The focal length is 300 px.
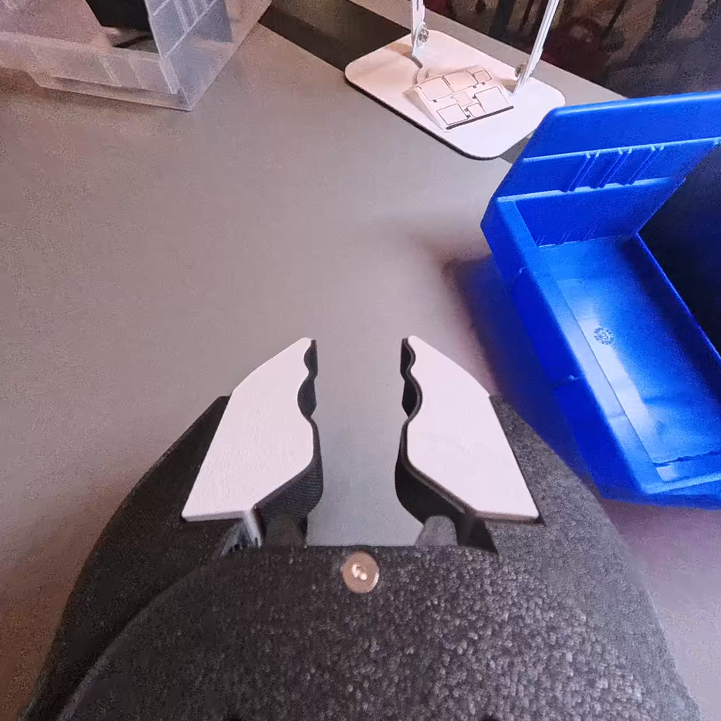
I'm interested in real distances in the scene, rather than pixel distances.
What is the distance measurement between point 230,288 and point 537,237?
0.258 meters

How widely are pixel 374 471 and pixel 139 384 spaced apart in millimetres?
175

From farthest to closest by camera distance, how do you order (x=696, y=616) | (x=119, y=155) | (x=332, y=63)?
(x=332, y=63) > (x=119, y=155) > (x=696, y=616)

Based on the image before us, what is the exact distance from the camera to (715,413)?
0.209m

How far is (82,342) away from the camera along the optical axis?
226 millimetres

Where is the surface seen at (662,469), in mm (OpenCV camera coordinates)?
(174, 63, 174)

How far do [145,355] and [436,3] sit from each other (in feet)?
7.438

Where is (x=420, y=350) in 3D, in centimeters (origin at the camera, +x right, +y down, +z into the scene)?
(2.3, -0.4, 11.6)

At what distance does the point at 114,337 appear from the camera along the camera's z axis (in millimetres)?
227

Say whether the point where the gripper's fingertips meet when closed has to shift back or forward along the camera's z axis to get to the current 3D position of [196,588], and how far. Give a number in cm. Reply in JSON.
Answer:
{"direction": "back", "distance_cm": 9.7}

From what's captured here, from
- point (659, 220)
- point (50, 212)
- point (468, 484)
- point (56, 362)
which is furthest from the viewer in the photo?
point (50, 212)

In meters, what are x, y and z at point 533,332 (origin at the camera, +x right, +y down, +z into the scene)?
(0.113, -0.018, 0.196)

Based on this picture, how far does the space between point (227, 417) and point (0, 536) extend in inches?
8.41

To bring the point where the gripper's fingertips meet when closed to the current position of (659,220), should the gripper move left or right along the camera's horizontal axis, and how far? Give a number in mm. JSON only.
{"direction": "right", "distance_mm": 247}

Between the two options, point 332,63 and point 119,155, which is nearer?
point 119,155

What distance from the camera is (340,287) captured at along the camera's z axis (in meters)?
0.248

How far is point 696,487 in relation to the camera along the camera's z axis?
14.2cm

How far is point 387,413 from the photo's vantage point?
20.8cm

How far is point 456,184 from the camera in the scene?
0.972 feet

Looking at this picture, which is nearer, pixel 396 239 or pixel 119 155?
pixel 396 239

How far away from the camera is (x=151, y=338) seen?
228 millimetres

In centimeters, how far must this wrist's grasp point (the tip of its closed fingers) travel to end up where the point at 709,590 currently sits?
24.2

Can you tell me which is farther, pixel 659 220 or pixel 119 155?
pixel 119 155

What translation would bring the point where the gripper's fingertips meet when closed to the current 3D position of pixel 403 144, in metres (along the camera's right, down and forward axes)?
(0.046, -0.219, 0.174)

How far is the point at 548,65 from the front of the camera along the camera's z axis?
1.243 feet

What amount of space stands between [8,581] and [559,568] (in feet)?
0.892

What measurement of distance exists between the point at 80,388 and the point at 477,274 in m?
0.312
